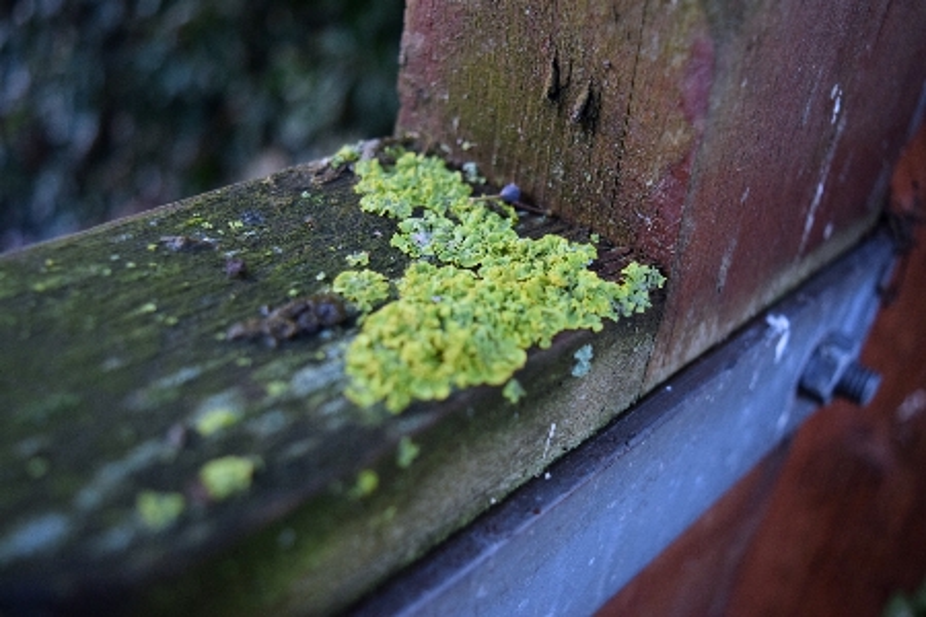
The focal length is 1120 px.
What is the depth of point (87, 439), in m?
0.22
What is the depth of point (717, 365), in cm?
31.5
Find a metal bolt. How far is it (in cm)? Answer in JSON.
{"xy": [838, 373], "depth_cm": 37.8}
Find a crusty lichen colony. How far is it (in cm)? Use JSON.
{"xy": [466, 288], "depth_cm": 26.4}
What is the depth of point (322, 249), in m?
0.28
